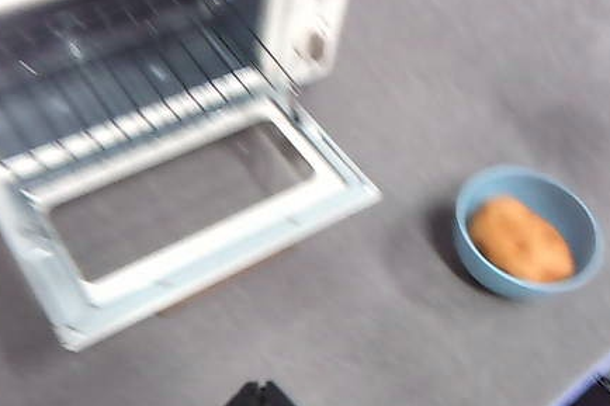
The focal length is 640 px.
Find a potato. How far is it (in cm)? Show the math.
Pixel: (512, 238)
Opposite edges: (477, 210), (566, 277)
Span in pixels = sqrt((566 - 477)^2 + (277 - 210)^2) = 111 px
Physical span ≈ 8.9 cm
Depth = focal length * physical span / span in pixels = 640 * 8.9 / 111 = 51.3 cm
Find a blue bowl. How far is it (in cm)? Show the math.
Pixel: (534, 188)
Opposite edges: (454, 232), (599, 232)
Span in pixels = 599 - 454 = 145 px
Physical span ≈ 12.5 cm
Depth = focal length * physical span / span in pixels = 640 * 12.5 / 145 = 55.2 cm
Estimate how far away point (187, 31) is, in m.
0.644
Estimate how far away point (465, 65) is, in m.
0.708
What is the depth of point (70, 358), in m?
0.495
